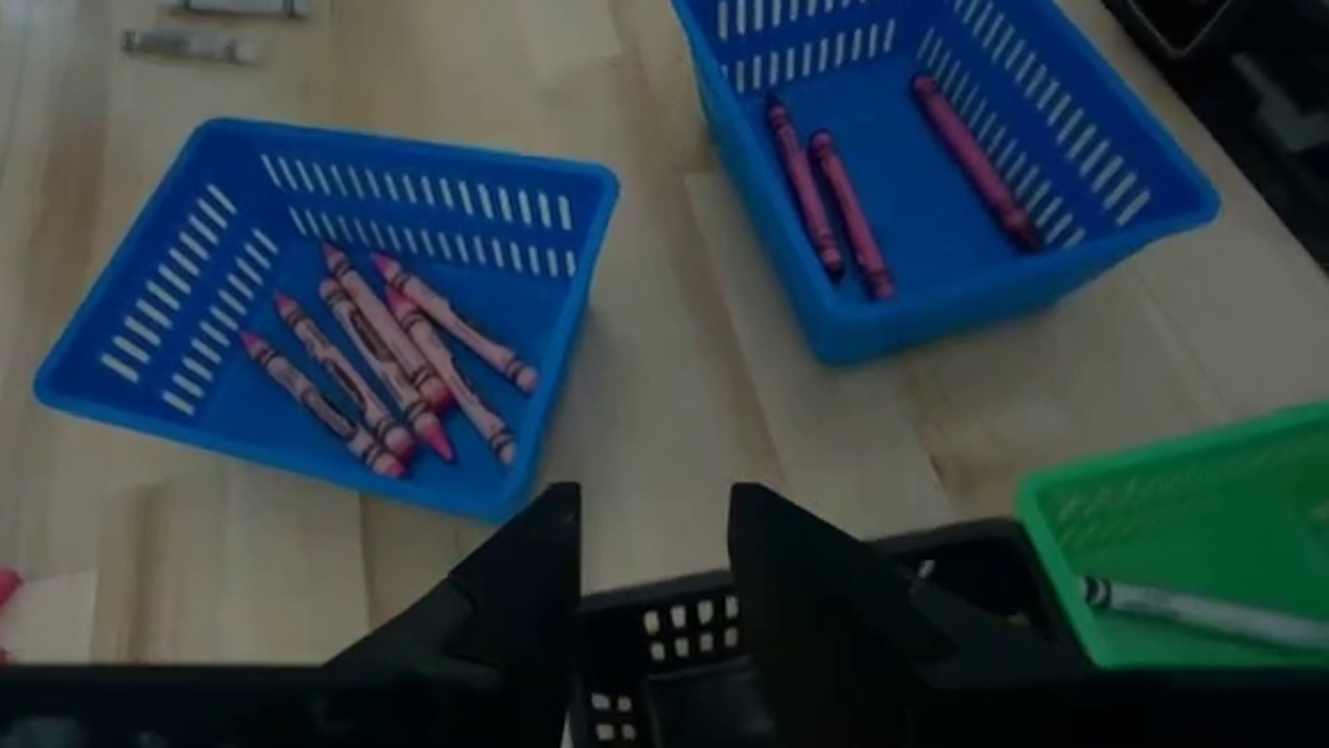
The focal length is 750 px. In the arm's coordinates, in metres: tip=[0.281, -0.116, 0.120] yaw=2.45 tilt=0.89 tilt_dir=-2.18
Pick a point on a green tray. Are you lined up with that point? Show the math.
Green tray: pixel (1194, 515)
Going straight down, the gripper lands at: (678, 660)
Error right in the image ≈ 0.148 m
Error up in the image ≈ 0.037 m
Image right, in the arm's axes = (cos(yaw), sin(yaw)) = (cos(2.45), sin(2.45)) = (-0.770, 0.638)
Image up, in the arm's axes = (-sin(yaw), cos(yaw)) = (-0.638, -0.770)
Move = error right · image right + error up · image up = 0.148 · (-0.770, 0.638) + 0.037 · (-0.638, -0.770) = (-0.138, 0.066) m
New position = tip + move = (0.281, -0.116) + (-0.138, 0.066) = (0.143, -0.050) m
Distance to move = √((-0.138)² + 0.066²) = 0.153 m
Lined up (within 0.02 m)? 0.153 ≥ 0.02, so no
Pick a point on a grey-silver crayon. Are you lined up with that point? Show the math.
Grey-silver crayon: pixel (1245, 622)
Going straight down, the gripper lands at: (678, 660)
Error right in the image ≈ 0.152 m
Error up in the image ≈ 0.008 m
Image right, in the arm's axes = (cos(yaw), sin(yaw)) = (cos(2.45), sin(2.45)) = (-0.770, 0.638)
Image up, in the arm's axes = (-sin(yaw), cos(yaw)) = (-0.638, -0.770)
Move = error right · image right + error up · image up = 0.152 · (-0.770, 0.638) + 0.008 · (-0.638, -0.770) = (-0.122, 0.091) m
New position = tip + move = (0.281, -0.116) + (-0.122, 0.091) = (0.159, -0.025) m
Distance to move = √((-0.122)² + 0.091²) = 0.152 m
Lined up (within 0.02 m)? 0.152 ≥ 0.02, so no
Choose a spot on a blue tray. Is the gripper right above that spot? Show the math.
Blue tray: pixel (490, 221)
Going straight down, the gripper lands at: (678, 660)
Error right in the image ≈ -0.056 m
Error up in the image ≈ 0.142 m
Image right, in the arm's axes = (cos(yaw), sin(yaw)) = (cos(2.45), sin(2.45)) = (-0.770, 0.638)
Image up, in the arm's axes = (-sin(yaw), cos(yaw)) = (-0.638, -0.770)
Move = error right · image right + error up · image up = -0.056 · (-0.770, 0.638) + 0.142 · (-0.638, -0.770) = (-0.047, -0.145) m
New position = tip + move = (0.281, -0.116) + (-0.047, -0.145) = (0.234, -0.261) m
Distance to move = √((-0.047)² + (-0.145)²) = 0.152 m
Lined up (within 0.02 m)? 0.152 ≥ 0.02, so no
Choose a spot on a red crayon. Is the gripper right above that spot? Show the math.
Red crayon: pixel (1011, 214)
Going straight down, the gripper lands at: (678, 660)
Error right in the image ≈ 0.125 m
Error up in the image ≈ 0.147 m
Image right, in the arm's axes = (cos(yaw), sin(yaw)) = (cos(2.45), sin(2.45)) = (-0.770, 0.638)
Image up, in the arm's axes = (-sin(yaw), cos(yaw)) = (-0.638, -0.770)
Move = error right · image right + error up · image up = 0.125 · (-0.770, 0.638) + 0.147 · (-0.638, -0.770) = (-0.190, -0.033) m
New position = tip + move = (0.281, -0.116) + (-0.190, -0.033) = (0.091, -0.149) m
Distance to move = √((-0.190)² + (-0.033)²) = 0.193 m
Lined up (within 0.02 m)? 0.193 ≥ 0.02, so no
